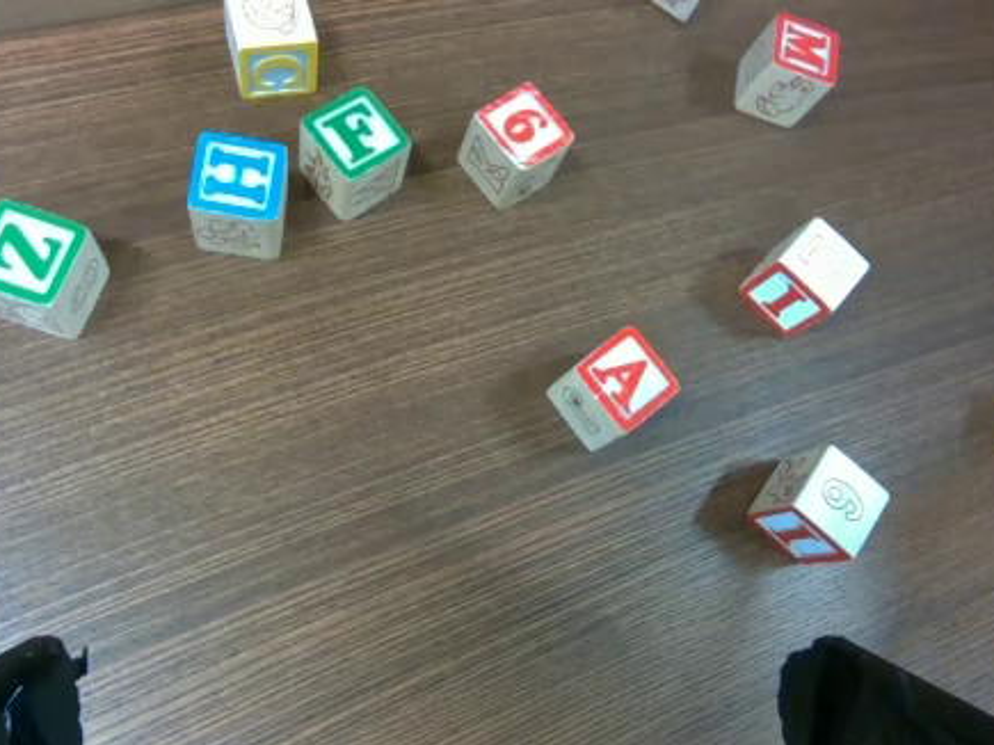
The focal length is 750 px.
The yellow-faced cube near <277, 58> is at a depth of 270 millimeters.
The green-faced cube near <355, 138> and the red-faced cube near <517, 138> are 60 millimeters apart.
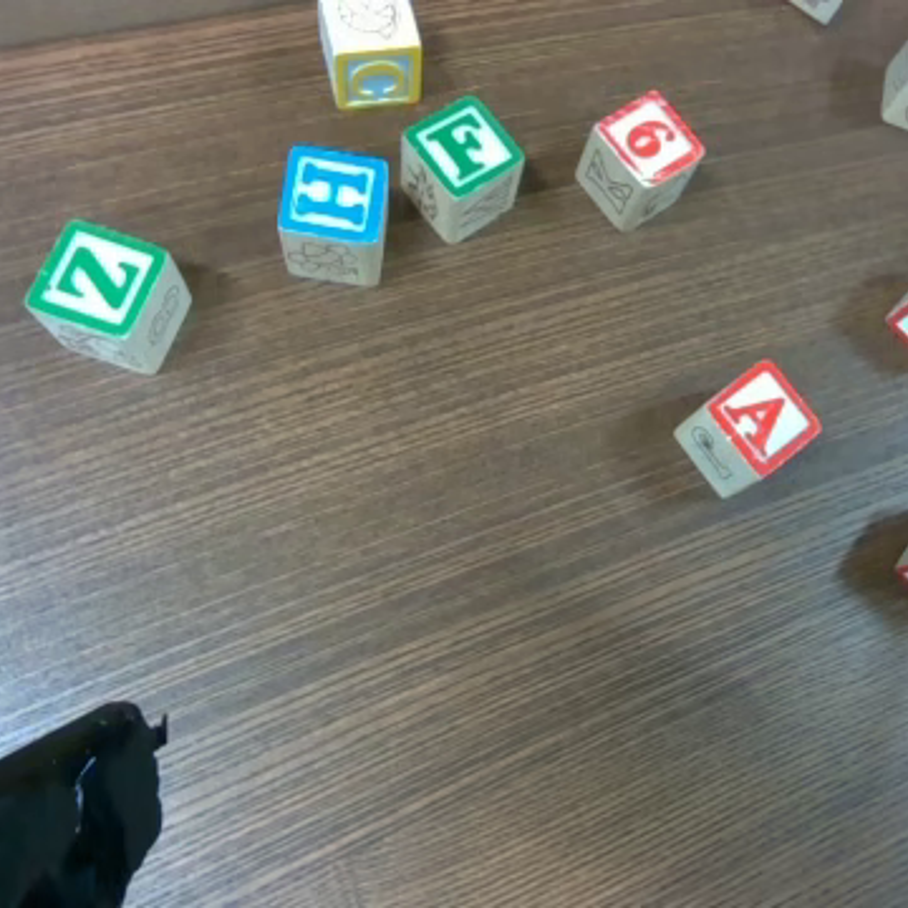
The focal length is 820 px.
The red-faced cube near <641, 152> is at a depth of 272 millimeters.
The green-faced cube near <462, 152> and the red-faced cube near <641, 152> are 60 millimeters apart.
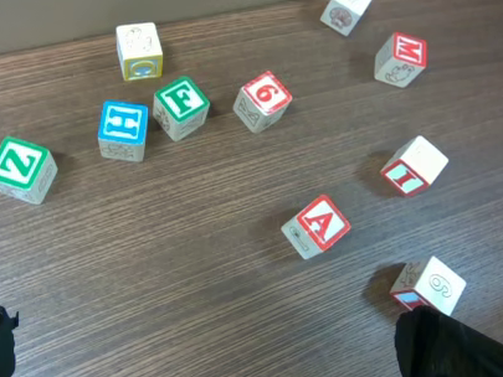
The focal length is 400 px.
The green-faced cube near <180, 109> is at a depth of 285 millimeters.
